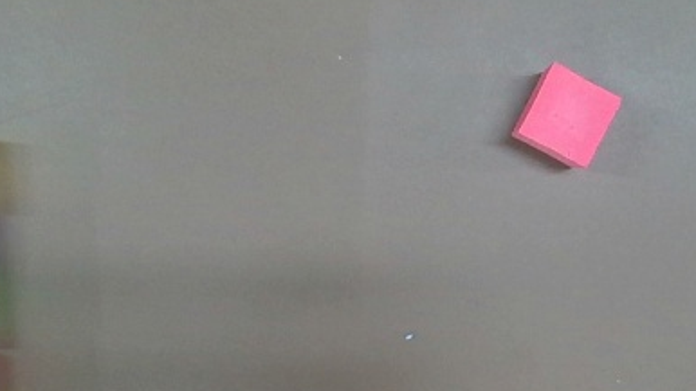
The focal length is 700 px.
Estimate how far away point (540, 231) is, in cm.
61.3
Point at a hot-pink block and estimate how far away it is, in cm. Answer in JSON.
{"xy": [570, 112], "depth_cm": 54.1}
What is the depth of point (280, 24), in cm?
57.9
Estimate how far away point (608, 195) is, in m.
0.606
